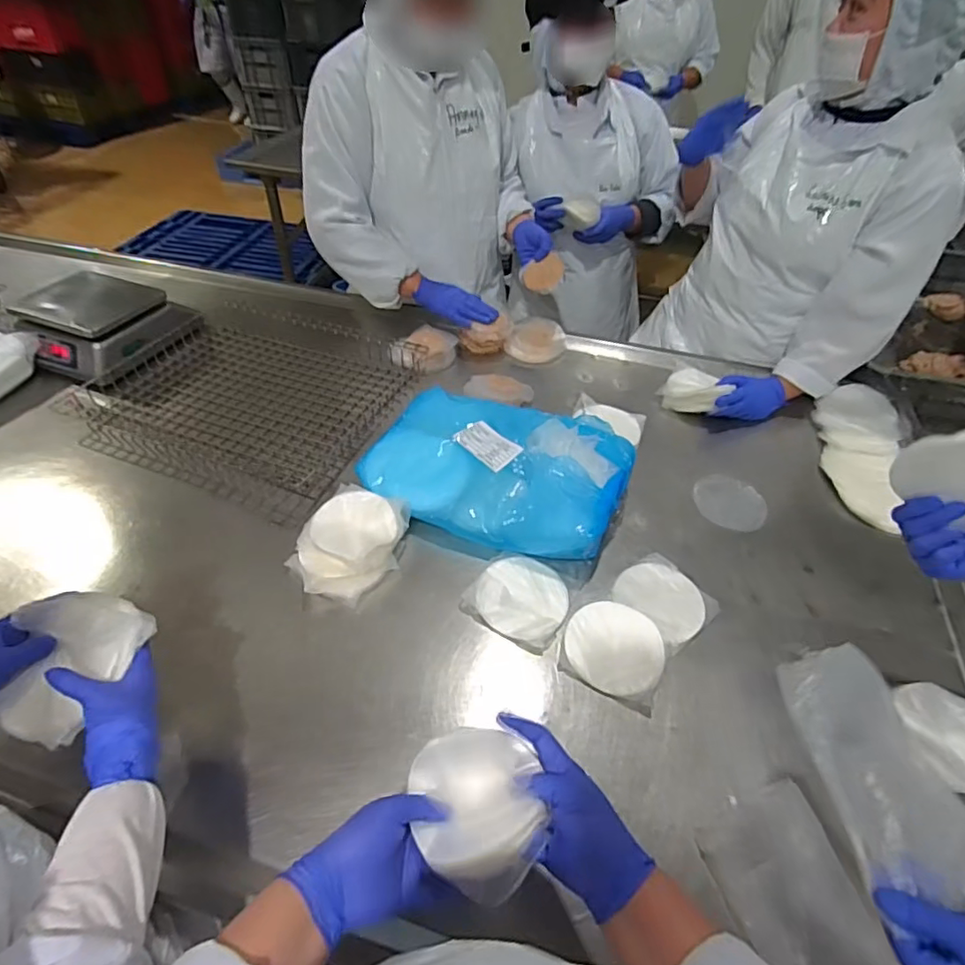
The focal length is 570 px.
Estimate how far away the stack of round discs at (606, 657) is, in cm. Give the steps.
Edge pixels: (564, 628), (663, 673)
True size ≈ 14.1 cm
Size in pixels = √((663 − 564)² + (673 − 628)²) = 109 px
Depth = focal length × true size ÷ size in pixels = 570 × 14.1 ÷ 109 = 73.7 cm
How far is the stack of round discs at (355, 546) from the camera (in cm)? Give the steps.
Edge pixels: (369, 491), (327, 598)
True size ≈ 16.8 cm
Size in pixels = √((369 − 327)² + (598 − 491)²) = 115 px
Depth = focal length × true size ÷ size in pixels = 570 × 16.8 ÷ 115 = 83.3 cm
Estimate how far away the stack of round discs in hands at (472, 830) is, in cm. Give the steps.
Edge pixels: (479, 727), (479, 904)
True size ≈ 15.0 cm
Size in pixels = 904 − 727 = 177 px
Depth = focal length × true size ÷ size in pixels = 570 × 15.0 ÷ 177 = 48.3 cm
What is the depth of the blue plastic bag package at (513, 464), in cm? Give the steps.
Edge pixels: (362, 456), (620, 504)
True size ≈ 41.2 cm
Size in pixels = √((620 − 362)² + (504 − 456)²) = 262 px
Depth = focal length × true size ÷ size in pixels = 570 × 41.2 ÷ 262 = 89.6 cm
